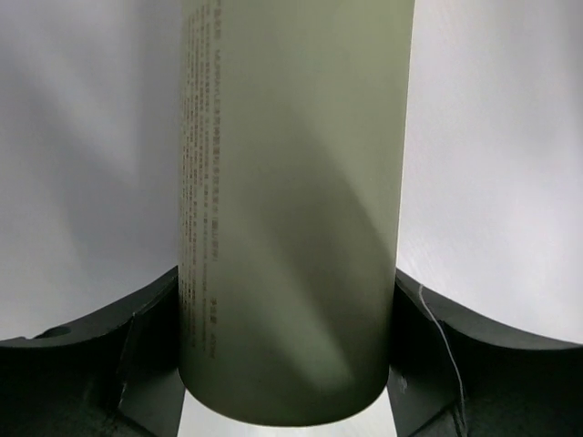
What distance is the point at <2, 255> from the camera at? Give it in cm. Format: JSON

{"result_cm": 12.6}

Relative to the camera, is the point at <462, 371> farther off than the point at <148, 342>? Format: JSON

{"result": false}

More than 9 cm between the camera and the point at <36, 240>? Format: JSON

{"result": true}

